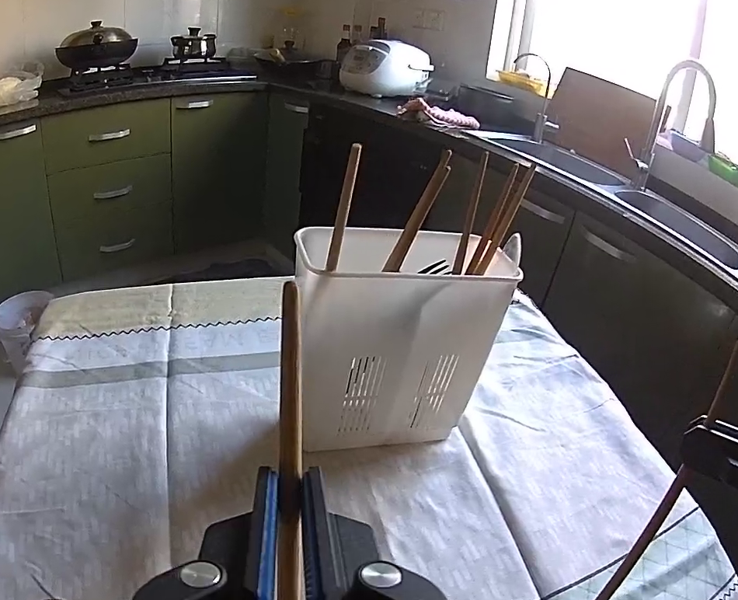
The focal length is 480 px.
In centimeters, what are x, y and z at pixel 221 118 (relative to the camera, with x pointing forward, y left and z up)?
(166.9, 53.1, 70.5)

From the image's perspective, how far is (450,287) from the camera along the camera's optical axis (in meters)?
0.29

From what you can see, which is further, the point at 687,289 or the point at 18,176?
the point at 18,176

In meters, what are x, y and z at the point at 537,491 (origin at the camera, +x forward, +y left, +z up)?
(0.352, -0.143, -0.149)

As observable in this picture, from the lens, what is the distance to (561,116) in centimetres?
140.5

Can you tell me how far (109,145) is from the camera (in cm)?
143.4

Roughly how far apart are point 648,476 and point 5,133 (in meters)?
1.77

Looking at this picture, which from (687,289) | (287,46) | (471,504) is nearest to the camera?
(471,504)

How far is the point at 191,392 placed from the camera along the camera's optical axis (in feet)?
1.24

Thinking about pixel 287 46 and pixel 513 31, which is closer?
pixel 513 31

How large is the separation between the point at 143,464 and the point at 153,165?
1556 mm

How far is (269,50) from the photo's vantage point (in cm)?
179.4

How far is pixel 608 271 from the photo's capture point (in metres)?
0.92

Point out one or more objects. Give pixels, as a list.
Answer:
- pale chopstick (289, 401)

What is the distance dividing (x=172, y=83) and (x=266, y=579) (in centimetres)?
177.7

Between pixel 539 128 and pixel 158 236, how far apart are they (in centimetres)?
144.6

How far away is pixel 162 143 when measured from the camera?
156.7 centimetres

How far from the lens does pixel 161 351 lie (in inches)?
16.42
